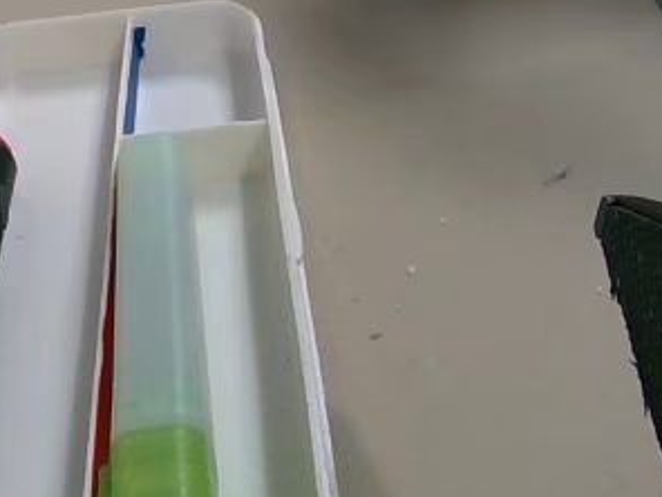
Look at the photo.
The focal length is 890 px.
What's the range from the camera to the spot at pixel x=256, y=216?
The camera is 21.3 centimetres from the spot at pixel x=256, y=216.
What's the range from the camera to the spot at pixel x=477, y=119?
The camera is 23.5 centimetres from the spot at pixel x=477, y=119.
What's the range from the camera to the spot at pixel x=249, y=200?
The camera is 21.6 centimetres from the spot at pixel x=249, y=200.
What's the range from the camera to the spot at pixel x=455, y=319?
The camera is 18.9 centimetres from the spot at pixel x=455, y=319.
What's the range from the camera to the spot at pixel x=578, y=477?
The camera is 16.3 centimetres from the spot at pixel x=578, y=477.
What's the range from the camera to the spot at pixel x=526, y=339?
The camera is 18.5 centimetres from the spot at pixel x=526, y=339.
